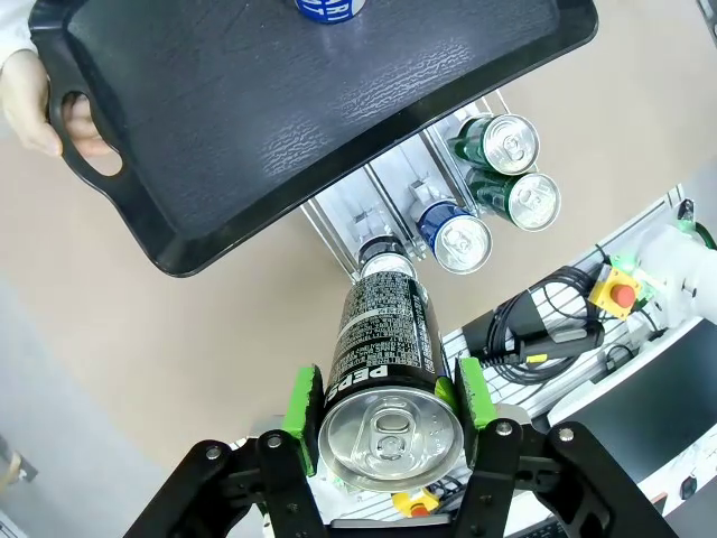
Prompt: What is the distance between the camera and the spot at pixel (x=536, y=140)?
A: 44.3 cm
B: 31.1 cm
C: 21.8 cm
Response: B

Prompt: which of the spot at pixel (x=586, y=507) and the spot at pixel (x=453, y=211) does the camera see from farther away
A: the spot at pixel (x=453, y=211)
B: the spot at pixel (x=586, y=507)
Response: A

Prompt: depth from camera for the spot at pixel (x=620, y=211)
A: 47.5 cm
B: 226.7 cm
C: 103.7 cm
D: 21.7 cm
Response: A

Prompt: Of the spot at pixel (x=320, y=501) and the spot at pixel (x=100, y=453), which one is farther from the camera?
A: the spot at pixel (x=100, y=453)
B: the spot at pixel (x=320, y=501)
Response: A

Prompt: Measure the straight-line distance from the spot at pixel (x=320, y=501) to the spot at pixel (x=100, y=453).
A: 112.8 cm
B: 181.1 cm
Response: B

Prompt: How far does the camera sit from the spot at pixel (x=413, y=427)?
A: 8.9 cm
B: 13.5 cm
C: 20.5 cm
Response: B

Prompt: How far apart, point to point, are the spot at pixel (x=453, y=211) and the spot at pixel (x=620, y=211)?
A: 65.9 cm
B: 30.2 cm
Response: B

